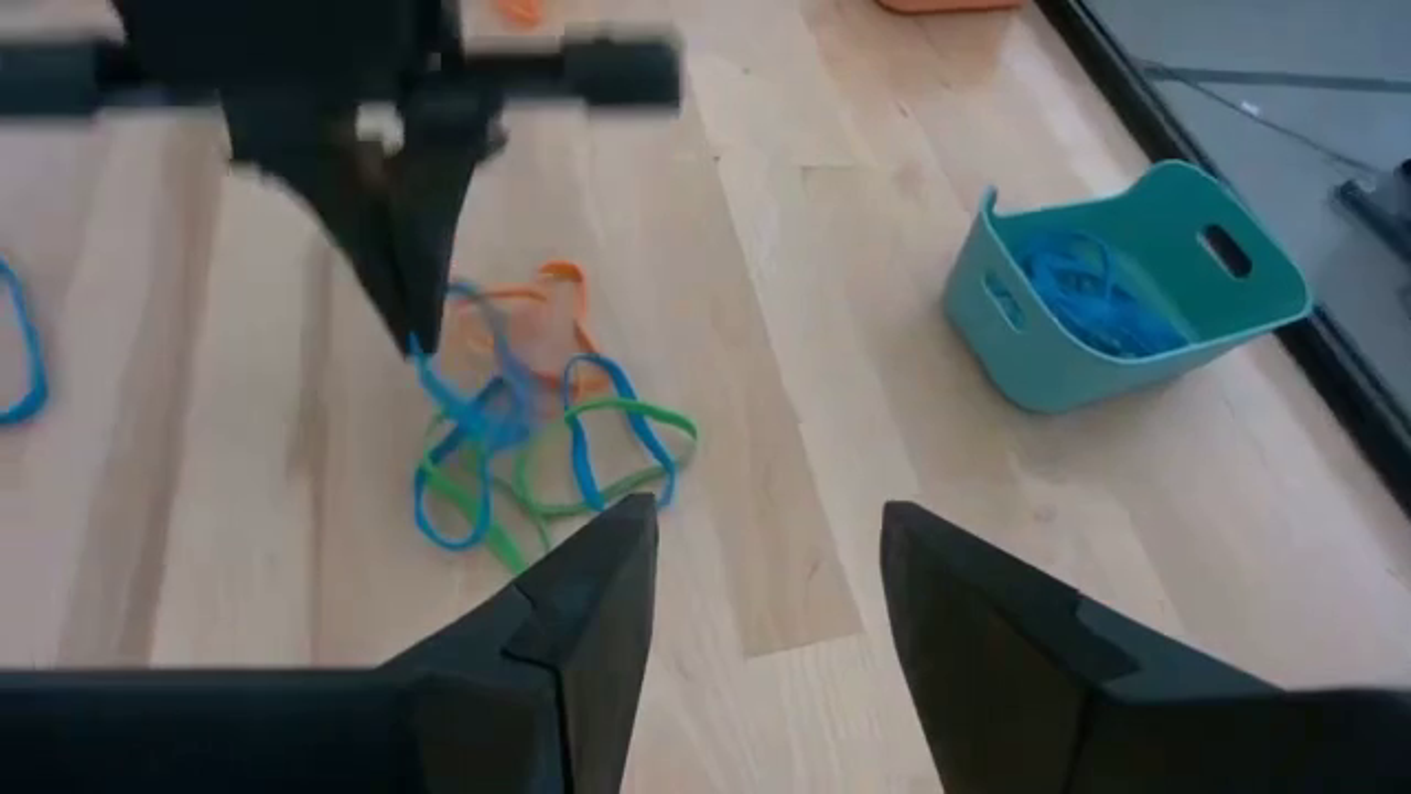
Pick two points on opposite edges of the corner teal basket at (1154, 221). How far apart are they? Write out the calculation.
Physical span ~ 16.4 cm
Opposite edges: (953, 323), (1263, 227)
Span in pixels = sqrt((1263 - 953)**2 + (323 - 227)**2) = 325 px
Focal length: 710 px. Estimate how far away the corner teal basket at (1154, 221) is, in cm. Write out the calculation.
Depth = focal length * physical span / span in pixels = 710 * 16.4 / 325 = 35.8 cm
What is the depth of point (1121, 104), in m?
0.484
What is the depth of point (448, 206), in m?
0.216
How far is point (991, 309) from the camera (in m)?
0.321
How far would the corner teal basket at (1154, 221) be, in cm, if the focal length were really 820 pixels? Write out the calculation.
Depth = focal length * physical span / span in pixels = 820 * 16.4 / 325 = 41.4 cm
